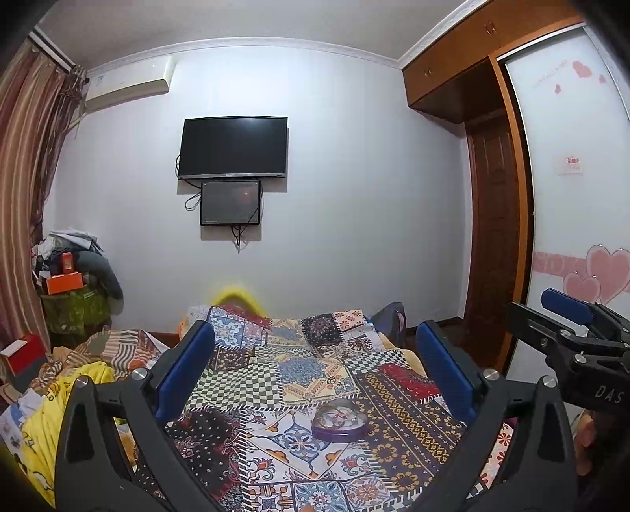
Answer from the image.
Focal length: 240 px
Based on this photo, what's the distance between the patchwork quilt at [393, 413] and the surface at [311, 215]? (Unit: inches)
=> 55.0 inches.
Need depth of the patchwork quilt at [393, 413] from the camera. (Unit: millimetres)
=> 384 millimetres.
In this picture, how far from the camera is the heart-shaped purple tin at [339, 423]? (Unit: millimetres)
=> 354 millimetres.
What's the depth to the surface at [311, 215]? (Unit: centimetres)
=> 164.3 centimetres.
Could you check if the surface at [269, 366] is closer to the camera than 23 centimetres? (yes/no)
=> No.
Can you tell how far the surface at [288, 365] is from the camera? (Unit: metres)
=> 0.566 metres.
